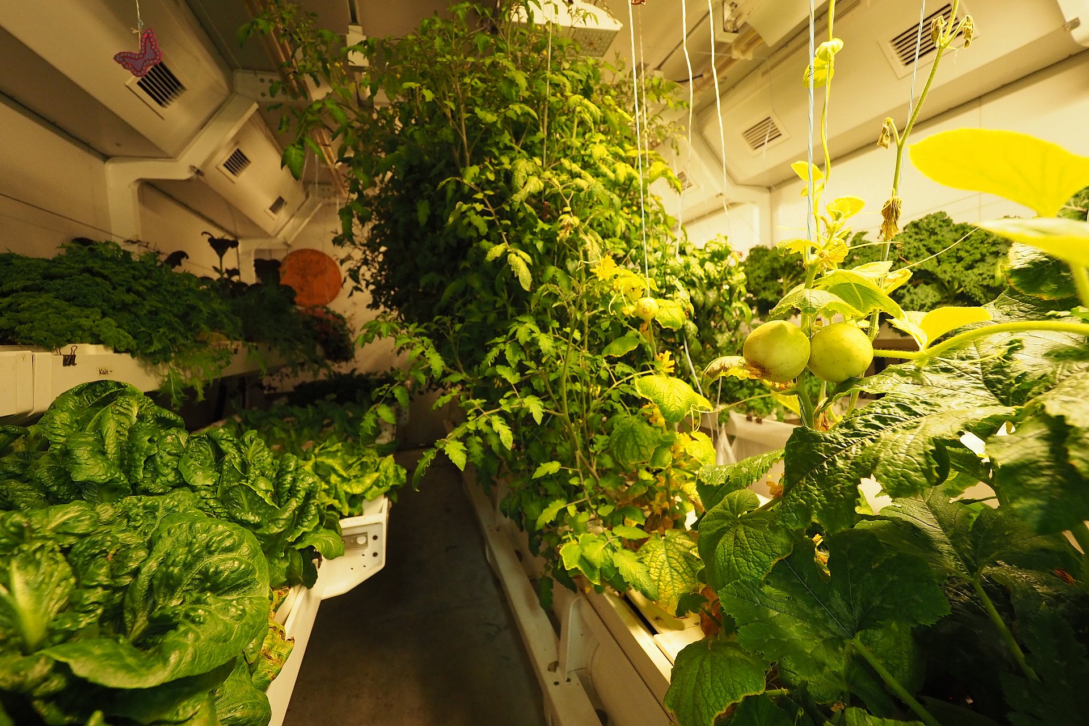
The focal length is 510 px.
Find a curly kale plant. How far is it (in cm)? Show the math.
Location: (942, 262)
Edges: (851, 254), (1001, 269)
Span in pixels = sqrt((1001 - 851)^2 + (269 - 254)^2) = 151 px
Physical span ≈ 38.0 cm
Depth = focal length * physical span / span in pixels = 510 * 38.0 / 151 = 128.3 cm
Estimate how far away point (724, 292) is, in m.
1.150
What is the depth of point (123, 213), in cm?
149.3
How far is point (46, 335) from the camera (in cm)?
77.2
